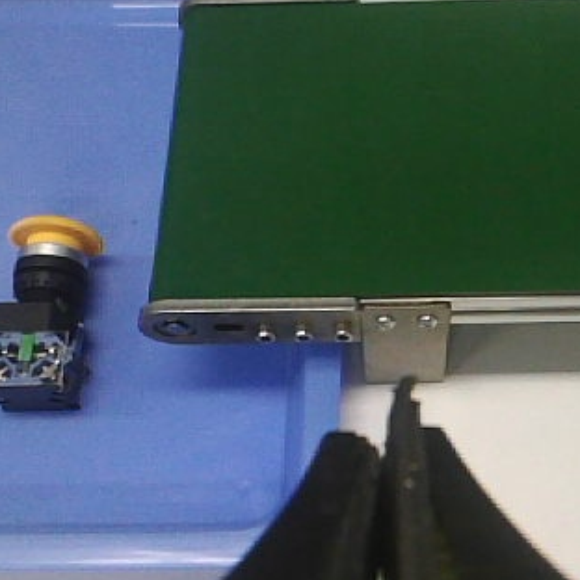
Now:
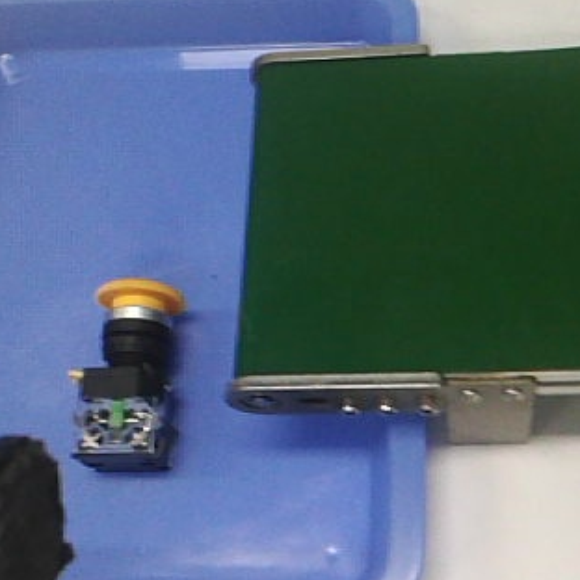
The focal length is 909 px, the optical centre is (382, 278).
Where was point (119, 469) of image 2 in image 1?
[27, 407]
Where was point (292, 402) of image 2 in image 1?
[207, 329]
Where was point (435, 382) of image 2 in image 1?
[351, 306]
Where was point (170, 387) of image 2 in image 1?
[83, 326]
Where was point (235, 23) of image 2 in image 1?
out of view
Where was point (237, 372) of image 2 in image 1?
[151, 298]
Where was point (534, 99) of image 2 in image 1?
[456, 44]
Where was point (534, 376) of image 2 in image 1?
[449, 302]
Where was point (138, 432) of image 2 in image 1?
[47, 365]
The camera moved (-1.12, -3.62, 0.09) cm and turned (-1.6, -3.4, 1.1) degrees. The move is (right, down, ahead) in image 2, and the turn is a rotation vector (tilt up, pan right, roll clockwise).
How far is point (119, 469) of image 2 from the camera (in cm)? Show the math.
Same point in image 1: (27, 407)
Lens distortion: small
Without the rotation = (27, 407) rotated by (1.6, 3.4, -1.1) degrees = (91, 385)
Disparity in y = 385 - 469 = -84 px
Pixels from centre = 385 - 278 = 107 px
Depth = (focal length × move down - pixels from centre × move ahead) / disparity = (909 × (-3.62) - 107 × 0.09) / (-84) = (-3290.58 - 9.63) / (-84) = -3300.21 / (-84) = 39.3 cm
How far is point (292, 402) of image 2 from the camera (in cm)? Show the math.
Same point in image 1: (207, 329)
Lens distortion: small
Without the rotation = (207, 329) rotated by (1.6, 3.4, -1.1) degrees = (263, 306)
Disparity in y = 306 - 402 = -96 px
Pixels from centre = 306 - 278 = 28 px
Depth = (focal length × move down - pixels from centre × move ahead) / disparity = (909 × (-3.62) - 28 × 0.09) / (-96) = (-3290.58 - 2.52) / (-96) = -3293.1 / (-96) = 34.3 cm
